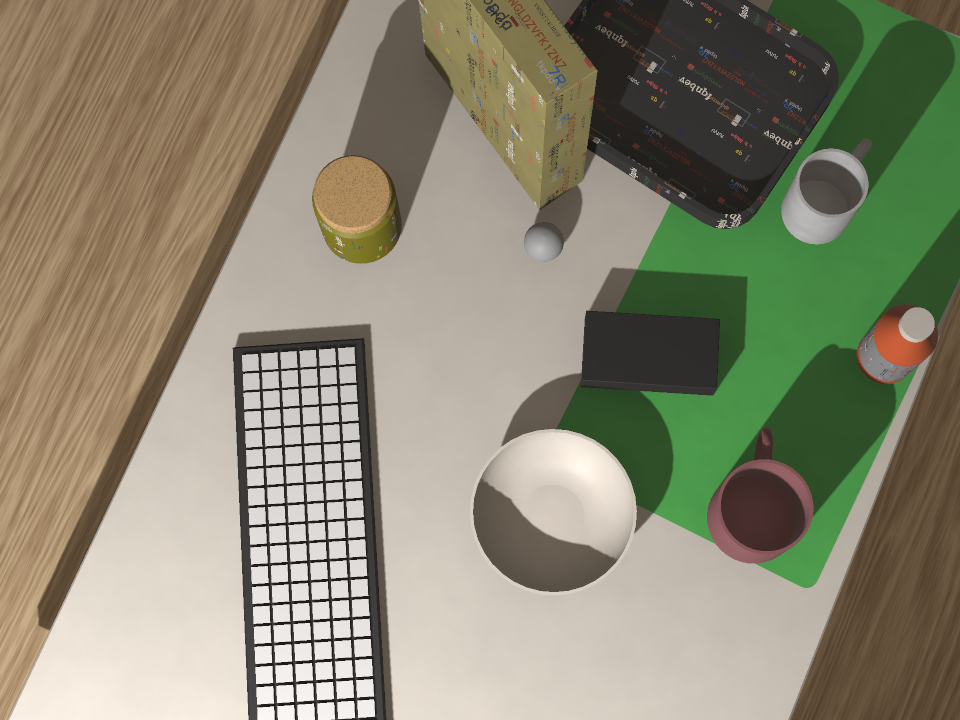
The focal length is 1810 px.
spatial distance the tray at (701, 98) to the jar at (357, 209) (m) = 0.39
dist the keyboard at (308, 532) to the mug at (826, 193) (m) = 0.62
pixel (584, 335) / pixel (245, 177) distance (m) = 1.02
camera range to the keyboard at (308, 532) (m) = 1.75
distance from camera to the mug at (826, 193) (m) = 1.82
